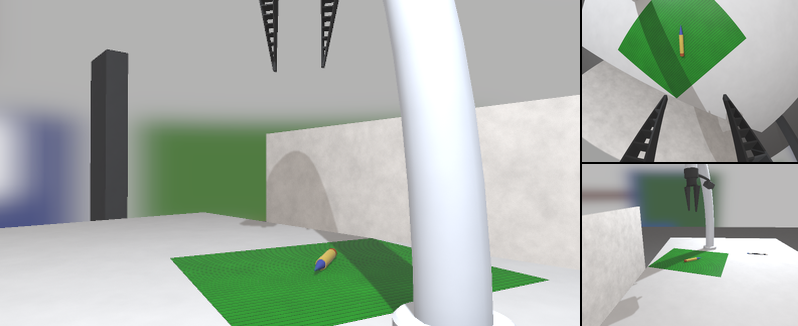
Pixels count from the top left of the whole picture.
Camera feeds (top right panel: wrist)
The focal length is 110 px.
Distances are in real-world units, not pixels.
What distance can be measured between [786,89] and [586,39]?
109.9 cm

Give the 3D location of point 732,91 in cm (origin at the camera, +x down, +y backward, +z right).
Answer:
(4.7, -48.2, 19.1)

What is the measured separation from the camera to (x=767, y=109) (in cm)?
54.2

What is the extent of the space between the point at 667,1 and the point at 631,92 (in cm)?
63.5

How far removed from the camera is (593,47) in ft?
1.265

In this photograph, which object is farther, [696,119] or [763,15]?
[696,119]

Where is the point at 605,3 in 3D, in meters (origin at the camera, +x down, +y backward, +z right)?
(-0.316, -0.293, -0.354)

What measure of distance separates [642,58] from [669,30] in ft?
0.520

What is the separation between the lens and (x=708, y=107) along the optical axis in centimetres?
53.3

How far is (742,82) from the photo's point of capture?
45.8 centimetres

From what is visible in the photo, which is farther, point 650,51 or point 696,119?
point 696,119

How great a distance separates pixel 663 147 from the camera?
535mm

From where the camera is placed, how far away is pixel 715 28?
354 millimetres

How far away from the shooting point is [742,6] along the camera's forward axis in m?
0.305

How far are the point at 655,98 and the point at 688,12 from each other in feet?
2.149

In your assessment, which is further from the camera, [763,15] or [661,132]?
[661,132]

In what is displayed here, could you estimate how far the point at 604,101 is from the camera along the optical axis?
537 millimetres
